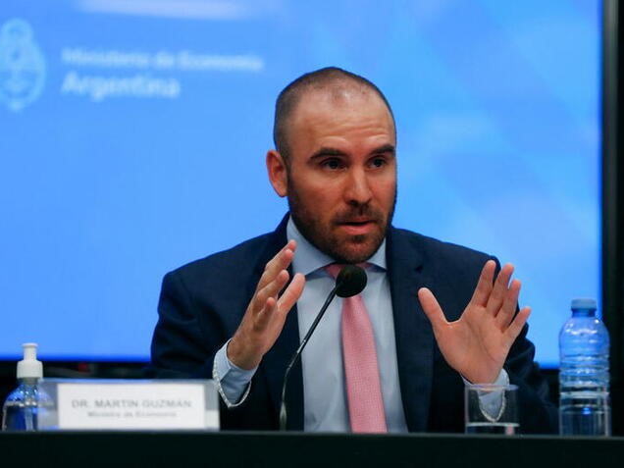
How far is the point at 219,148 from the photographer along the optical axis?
7609 mm

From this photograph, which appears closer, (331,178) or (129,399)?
(129,399)

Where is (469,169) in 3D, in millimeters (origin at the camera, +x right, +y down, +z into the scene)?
(468, -193, 7778)

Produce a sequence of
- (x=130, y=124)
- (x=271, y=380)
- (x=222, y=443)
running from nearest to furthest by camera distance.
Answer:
(x=222, y=443) → (x=271, y=380) → (x=130, y=124)

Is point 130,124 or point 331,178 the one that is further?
point 130,124

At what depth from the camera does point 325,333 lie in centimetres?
600

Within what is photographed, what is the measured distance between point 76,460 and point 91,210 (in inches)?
160

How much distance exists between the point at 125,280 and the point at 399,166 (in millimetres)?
876

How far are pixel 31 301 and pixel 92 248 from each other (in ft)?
0.76

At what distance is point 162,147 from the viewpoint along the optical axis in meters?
7.58

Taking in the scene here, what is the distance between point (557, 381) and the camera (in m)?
7.78

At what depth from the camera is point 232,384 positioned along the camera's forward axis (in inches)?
211

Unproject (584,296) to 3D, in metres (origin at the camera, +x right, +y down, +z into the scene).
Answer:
(0.82, 0.19, 7.86)

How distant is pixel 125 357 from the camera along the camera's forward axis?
7.50 m

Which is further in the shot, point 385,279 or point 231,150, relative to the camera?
point 231,150

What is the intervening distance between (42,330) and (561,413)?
7.70 ft

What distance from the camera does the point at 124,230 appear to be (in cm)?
754

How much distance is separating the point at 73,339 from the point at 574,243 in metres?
1.56

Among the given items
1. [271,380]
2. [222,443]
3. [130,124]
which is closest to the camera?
[222,443]

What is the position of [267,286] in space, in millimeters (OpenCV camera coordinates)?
(-87, 104, 5109)

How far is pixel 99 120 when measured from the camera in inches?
296

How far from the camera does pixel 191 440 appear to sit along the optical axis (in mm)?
3506

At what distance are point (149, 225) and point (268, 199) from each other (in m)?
0.35
